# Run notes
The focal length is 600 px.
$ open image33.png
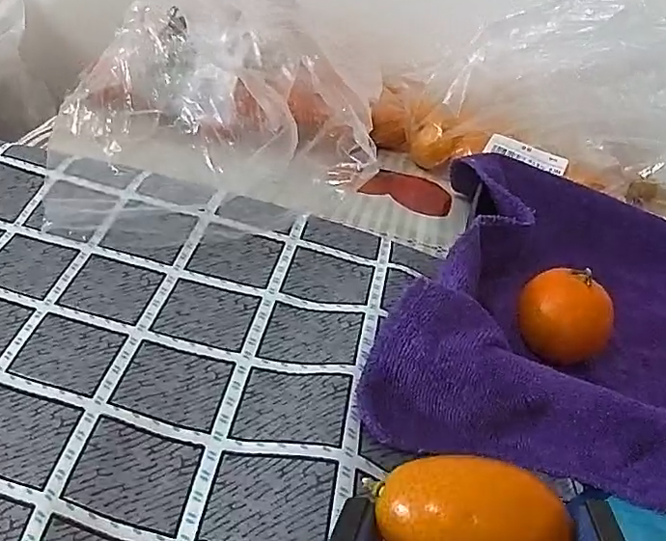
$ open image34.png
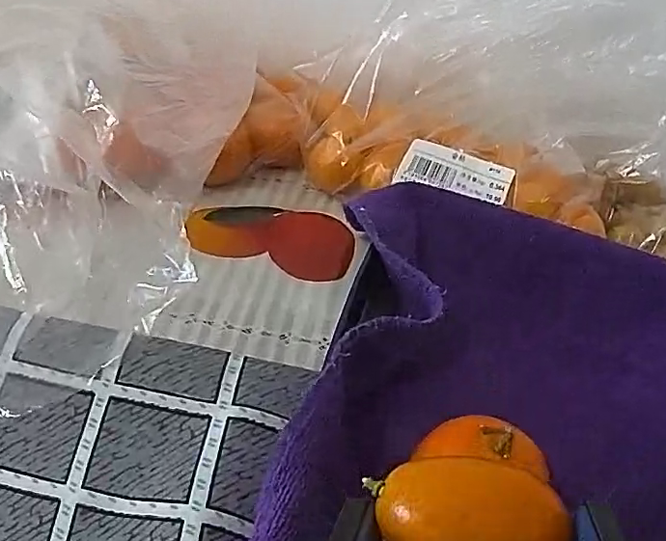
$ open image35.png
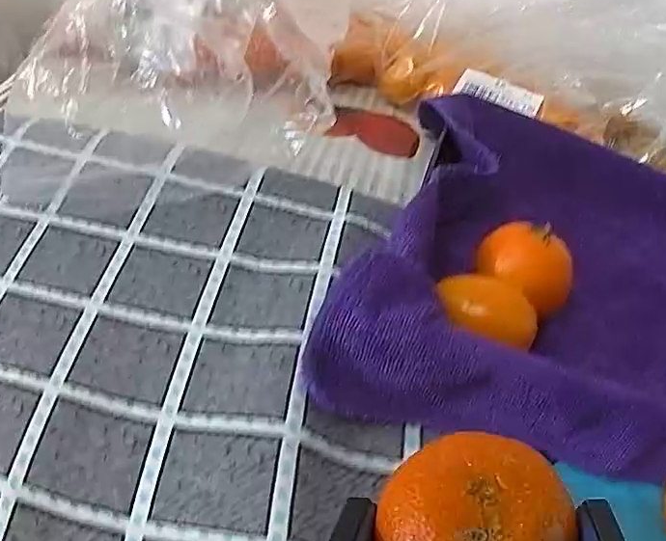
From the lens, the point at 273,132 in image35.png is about twenty-eight centimetres away.
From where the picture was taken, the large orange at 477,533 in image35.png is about nine centimetres away.
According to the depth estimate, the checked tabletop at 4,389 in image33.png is eighteen centimetres from the camera.
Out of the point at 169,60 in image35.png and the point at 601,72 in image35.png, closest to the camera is the point at 169,60 in image35.png.
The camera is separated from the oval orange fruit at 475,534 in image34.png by ten centimetres.
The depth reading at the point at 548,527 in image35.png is ten centimetres.
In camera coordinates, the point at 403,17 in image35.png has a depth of thirty-nine centimetres.
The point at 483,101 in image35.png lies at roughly thirty-three centimetres from the camera.
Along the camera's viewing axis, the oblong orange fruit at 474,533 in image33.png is ten centimetres out.
